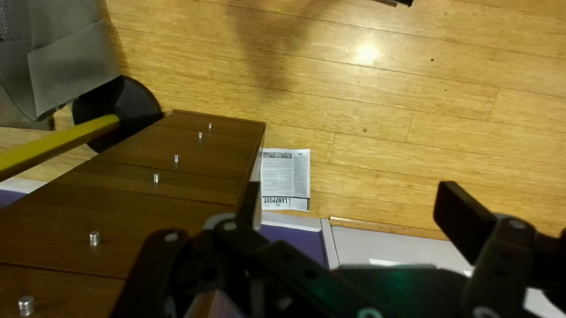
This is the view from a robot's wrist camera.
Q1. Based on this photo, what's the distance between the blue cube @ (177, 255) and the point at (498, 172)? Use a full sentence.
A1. This image doesn't seem to have a blue cube in it.

Q2. What is the depth value of the printed paper? Use a full sentence.
A2. The distance between the camera and the printed paper comes out to 1.40 m.

Q3. Checking: how far is the point at (197, 64) from my camera right now? Use a full sentence.
A3. Seen from the camera, the point at (197, 64) lies at a depth of 1.26 m.

